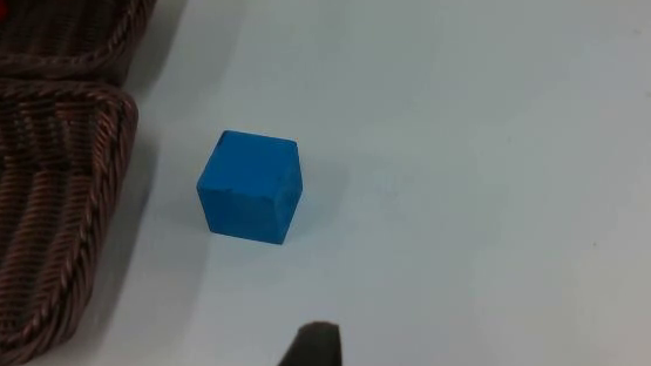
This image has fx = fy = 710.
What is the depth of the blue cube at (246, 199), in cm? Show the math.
Real size ≈ 6.8 cm
Edges: (240, 237), (258, 135)
Size in the image = √((258 - 240)² + (237 - 135)²) = 104 px
Distance = focal length × real size / size in the image = 710 × 6.8 / 104 = 46.4 cm
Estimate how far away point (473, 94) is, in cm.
55.5
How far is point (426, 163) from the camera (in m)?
0.510
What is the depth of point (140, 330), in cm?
42.9
